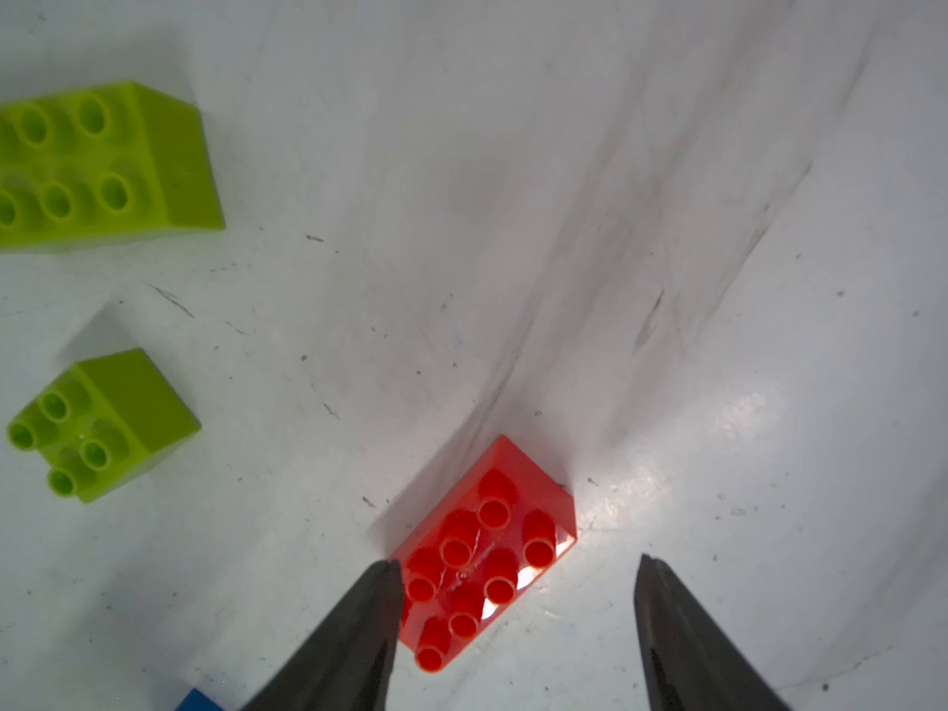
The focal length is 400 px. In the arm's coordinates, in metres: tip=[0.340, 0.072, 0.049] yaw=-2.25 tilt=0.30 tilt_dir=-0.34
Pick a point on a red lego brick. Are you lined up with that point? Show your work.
Red lego brick: pixel (484, 555)
Spot straight below the gripper: (526, 537)
Gap right in the picture: about -0.012 m
Gap up in the picture: about -0.007 m
Picture right, in the arm's axes = (cos(yaw), sin(yaw)) = (cos(-2.25), sin(-2.25)) = (-0.628, -0.778)
Picture up, in the arm's axes = (-sin(yaw), cos(yaw)) = (0.778, -0.628)
Move = gap right * picture right + gap up * picture up = -0.012 * (-0.628, -0.778) + (-0.007) * (0.778, -0.628) = (0.002, 0.014) m
Target = tip + move = (0.340, 0.072) + (0.002, 0.014) = (0.342, 0.086) m
Length of the move = sqrt(0.002^2 + 0.014^2) = 0.014 m
Lined up (within 0.02 m)? 0.014 < 0.02, so yes
